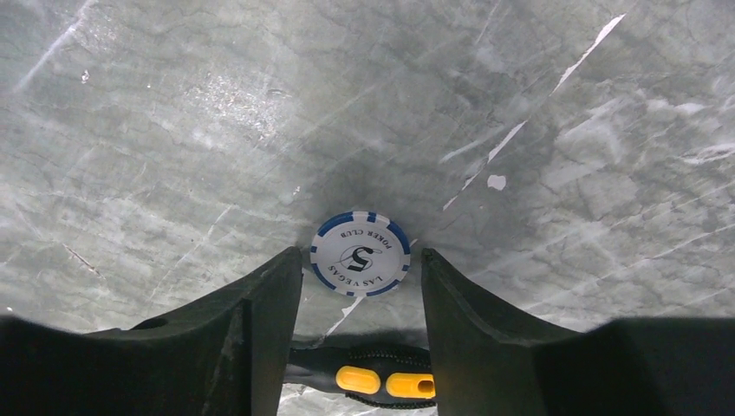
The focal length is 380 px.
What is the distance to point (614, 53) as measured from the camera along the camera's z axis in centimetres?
11.6

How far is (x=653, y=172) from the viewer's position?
135 mm

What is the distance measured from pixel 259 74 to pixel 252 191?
4.2 cm

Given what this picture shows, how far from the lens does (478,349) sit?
0.208 feet

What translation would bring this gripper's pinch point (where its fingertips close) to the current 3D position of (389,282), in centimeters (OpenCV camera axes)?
(1.2, 1.3, 0.7)

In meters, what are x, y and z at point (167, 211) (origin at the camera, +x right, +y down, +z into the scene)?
(-0.079, 0.002, 0.144)

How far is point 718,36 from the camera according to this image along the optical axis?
113mm

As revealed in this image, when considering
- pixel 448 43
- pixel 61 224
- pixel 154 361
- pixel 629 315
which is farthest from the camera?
pixel 629 315

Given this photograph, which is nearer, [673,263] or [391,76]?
[391,76]

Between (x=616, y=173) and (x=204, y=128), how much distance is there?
146 millimetres

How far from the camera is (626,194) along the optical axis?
0.456ft

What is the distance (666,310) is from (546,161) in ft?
0.327

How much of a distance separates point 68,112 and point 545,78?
0.518 feet

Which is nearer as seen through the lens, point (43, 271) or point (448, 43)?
point (448, 43)

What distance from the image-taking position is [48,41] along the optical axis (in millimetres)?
115

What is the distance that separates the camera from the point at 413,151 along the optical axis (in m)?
0.132

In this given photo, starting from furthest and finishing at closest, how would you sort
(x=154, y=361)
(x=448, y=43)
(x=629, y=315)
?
(x=629, y=315) > (x=448, y=43) > (x=154, y=361)

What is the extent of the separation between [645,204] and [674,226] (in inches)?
0.70

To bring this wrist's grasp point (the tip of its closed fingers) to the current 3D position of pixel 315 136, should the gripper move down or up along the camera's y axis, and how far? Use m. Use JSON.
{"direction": "up", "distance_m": 0.043}

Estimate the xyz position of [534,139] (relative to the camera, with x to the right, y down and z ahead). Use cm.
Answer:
(5.5, -2.3, 12.9)

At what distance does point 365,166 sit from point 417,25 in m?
0.048

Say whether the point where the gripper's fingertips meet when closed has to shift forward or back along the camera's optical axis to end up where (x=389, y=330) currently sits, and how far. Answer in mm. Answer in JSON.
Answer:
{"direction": "forward", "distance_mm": 24}

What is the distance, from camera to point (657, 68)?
11.8 cm

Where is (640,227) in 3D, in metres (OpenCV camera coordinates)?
(0.104, 0.008, 0.146)

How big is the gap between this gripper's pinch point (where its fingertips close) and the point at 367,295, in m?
0.024

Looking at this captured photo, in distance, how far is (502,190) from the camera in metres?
0.139
